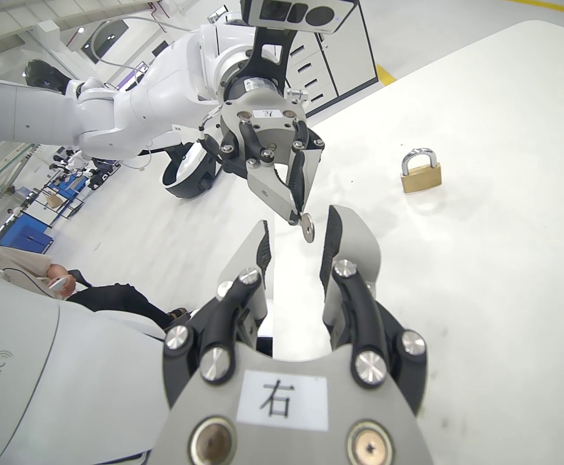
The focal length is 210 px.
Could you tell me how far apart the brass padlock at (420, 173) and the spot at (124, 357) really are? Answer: They're about 18.6 inches apart.
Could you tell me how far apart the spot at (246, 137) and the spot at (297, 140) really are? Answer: They're about 1.6 inches apart.
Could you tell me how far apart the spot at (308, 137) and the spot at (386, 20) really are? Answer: They're about 160.5 inches apart.
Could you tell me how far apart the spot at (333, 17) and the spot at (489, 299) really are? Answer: They're about 9.9 inches apart.
